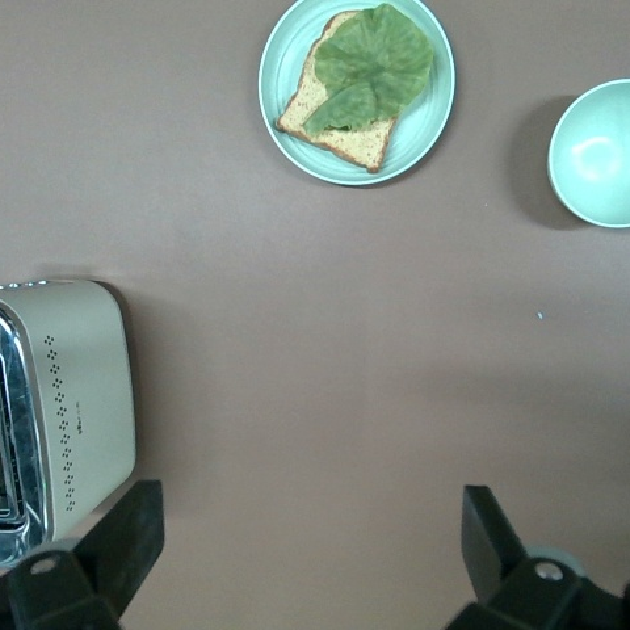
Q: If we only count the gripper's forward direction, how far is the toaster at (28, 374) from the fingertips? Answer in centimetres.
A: About 26.0 centimetres.
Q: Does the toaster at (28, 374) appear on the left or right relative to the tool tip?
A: Confirmed: left.
